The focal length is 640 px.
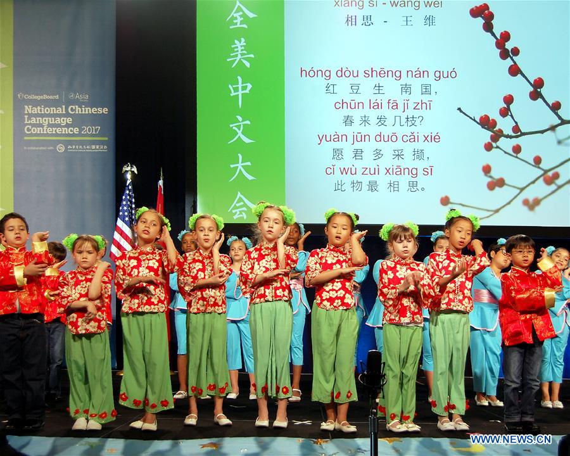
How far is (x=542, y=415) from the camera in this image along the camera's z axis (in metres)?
4.91

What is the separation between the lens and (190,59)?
20.7 feet

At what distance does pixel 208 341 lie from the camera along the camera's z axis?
4.45 metres

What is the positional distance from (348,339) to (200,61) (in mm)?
3386

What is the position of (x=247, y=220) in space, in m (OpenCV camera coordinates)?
(-0.36, -0.07, 6.18)

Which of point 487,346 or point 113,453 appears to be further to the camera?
point 487,346

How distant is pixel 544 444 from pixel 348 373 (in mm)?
1270

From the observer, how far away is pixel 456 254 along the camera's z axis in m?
4.34

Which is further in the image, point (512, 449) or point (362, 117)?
point (362, 117)

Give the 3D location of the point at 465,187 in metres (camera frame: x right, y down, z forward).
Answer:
(1.73, -0.39, 6.18)

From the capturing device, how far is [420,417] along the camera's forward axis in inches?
185

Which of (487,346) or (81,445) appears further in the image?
(487,346)

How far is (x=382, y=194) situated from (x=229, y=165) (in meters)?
1.49

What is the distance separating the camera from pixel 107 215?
7.04 m

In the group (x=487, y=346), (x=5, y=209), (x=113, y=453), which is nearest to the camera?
(x=113, y=453)

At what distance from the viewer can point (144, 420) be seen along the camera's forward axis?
423 cm

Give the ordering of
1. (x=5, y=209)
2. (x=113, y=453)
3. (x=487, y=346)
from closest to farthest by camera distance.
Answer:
1. (x=113, y=453)
2. (x=487, y=346)
3. (x=5, y=209)

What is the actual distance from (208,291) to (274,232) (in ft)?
2.10

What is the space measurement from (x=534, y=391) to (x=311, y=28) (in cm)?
388

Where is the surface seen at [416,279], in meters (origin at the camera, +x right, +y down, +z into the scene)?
(0.84, 0.33, 4.10)

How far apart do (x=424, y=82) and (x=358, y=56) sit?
69cm

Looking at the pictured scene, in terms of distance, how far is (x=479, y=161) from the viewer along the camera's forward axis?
20.3 ft

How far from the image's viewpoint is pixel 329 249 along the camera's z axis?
14.1ft
